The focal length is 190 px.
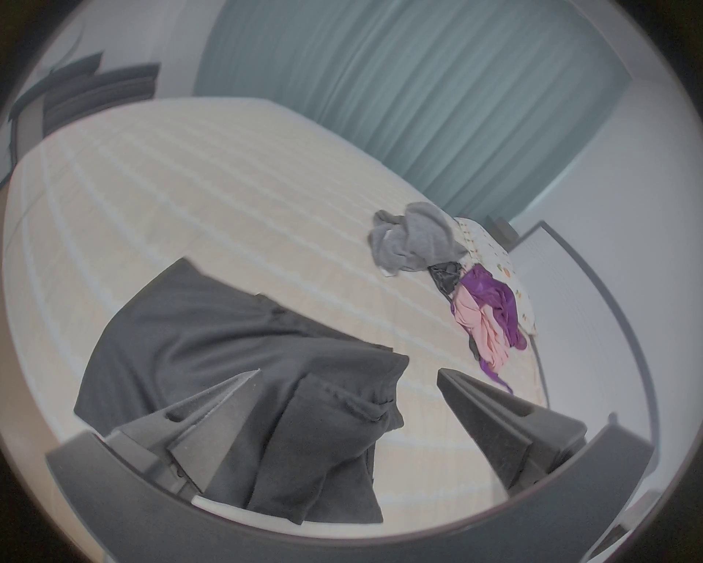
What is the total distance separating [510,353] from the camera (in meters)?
0.489

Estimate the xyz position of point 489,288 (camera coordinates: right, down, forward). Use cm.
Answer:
(33.4, 1.6, 39.6)

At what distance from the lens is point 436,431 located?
0.710 feet

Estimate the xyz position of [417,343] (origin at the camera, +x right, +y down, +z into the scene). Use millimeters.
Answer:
(111, 104, 298)

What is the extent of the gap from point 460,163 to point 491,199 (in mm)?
397

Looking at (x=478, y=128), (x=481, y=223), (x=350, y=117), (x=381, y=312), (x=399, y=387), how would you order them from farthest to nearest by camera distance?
(x=481, y=223), (x=350, y=117), (x=478, y=128), (x=381, y=312), (x=399, y=387)

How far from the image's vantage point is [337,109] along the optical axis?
3.629ft

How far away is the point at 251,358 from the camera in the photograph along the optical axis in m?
0.147

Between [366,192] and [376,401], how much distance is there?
569 mm

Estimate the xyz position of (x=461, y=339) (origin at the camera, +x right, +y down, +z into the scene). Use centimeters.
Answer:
(24.6, 12.8, 37.8)

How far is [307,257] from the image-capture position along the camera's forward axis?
28.5cm

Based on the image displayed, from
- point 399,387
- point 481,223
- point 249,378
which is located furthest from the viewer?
point 481,223

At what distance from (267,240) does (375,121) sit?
141.5 cm

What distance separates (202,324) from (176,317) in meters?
0.027

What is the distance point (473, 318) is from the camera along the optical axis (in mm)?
395

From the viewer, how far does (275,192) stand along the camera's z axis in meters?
0.338

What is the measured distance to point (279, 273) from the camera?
24.4 centimetres

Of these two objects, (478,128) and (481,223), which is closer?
(478,128)

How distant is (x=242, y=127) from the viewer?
0.456m

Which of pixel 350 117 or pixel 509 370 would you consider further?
pixel 350 117

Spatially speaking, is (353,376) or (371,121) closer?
(353,376)

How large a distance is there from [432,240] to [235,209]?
0.385 metres

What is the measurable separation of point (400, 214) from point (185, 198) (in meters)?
0.574
